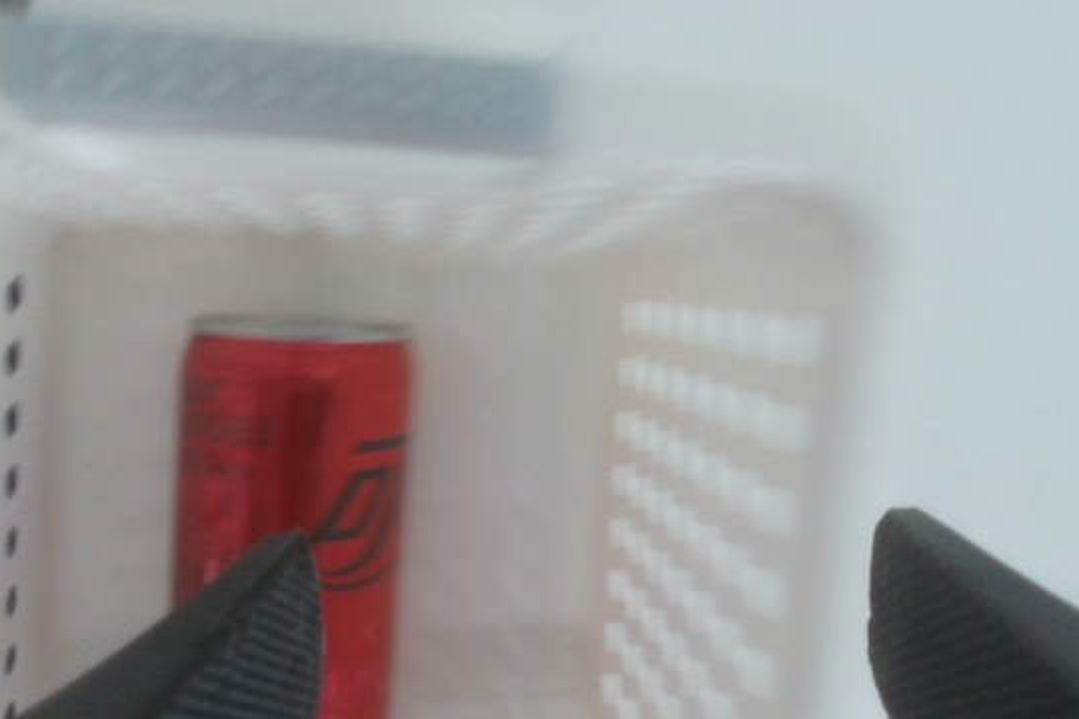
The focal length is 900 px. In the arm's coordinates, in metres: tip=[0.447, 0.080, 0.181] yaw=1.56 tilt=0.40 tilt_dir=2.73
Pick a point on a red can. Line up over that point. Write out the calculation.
Red can: at (296, 500)
Going straight down, the gripper lands at: (515, 461)
Error right in the picture ≈ -0.055 m
Error up in the picture ≈ -0.002 m
Picture right, in the arm's axes = (cos(yaw), sin(yaw)) = (cos(1.56), sin(1.56)) = (0.011, 1.000)
Picture up, in the arm's axes = (-sin(yaw), cos(yaw)) = (-1.000, 0.011)
Move = error right × picture right + error up × picture up = -0.055 × (0.011, 1.000) + (-0.002) × (-1.000, 0.011) = (0.001, -0.055) m
Goal = tip + move = (0.447, 0.080) + (0.001, -0.055) = (0.448, 0.025) m
Distance to move = √(0.001² + (-0.055)²) = 0.055 m
Lined up before moving (within 0.02 m)? 0.055 ≥ 0.02, so no
